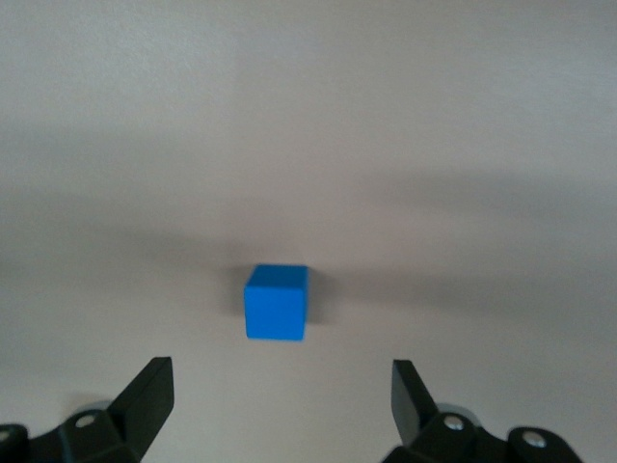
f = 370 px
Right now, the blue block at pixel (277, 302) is 14.0 cm from the gripper tips.
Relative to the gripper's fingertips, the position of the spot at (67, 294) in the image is higher.
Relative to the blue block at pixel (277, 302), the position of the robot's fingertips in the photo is lower.
